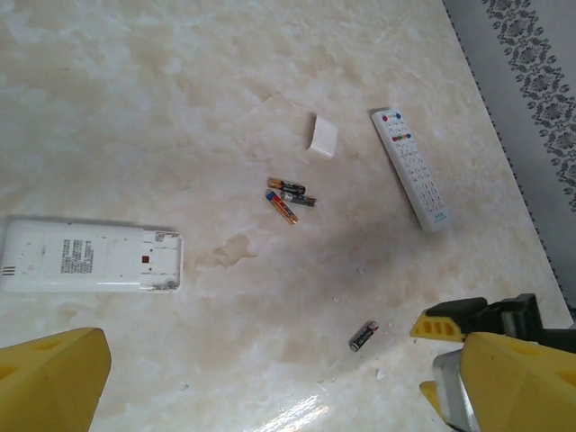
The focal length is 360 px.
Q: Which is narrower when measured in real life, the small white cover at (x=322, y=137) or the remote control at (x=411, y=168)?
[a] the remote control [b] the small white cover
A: b
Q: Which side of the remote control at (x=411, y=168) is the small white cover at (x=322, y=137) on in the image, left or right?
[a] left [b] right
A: a
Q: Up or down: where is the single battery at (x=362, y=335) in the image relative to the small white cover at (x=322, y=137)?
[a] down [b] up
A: a
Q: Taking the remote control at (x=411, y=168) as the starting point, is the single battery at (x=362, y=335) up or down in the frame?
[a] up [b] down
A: b
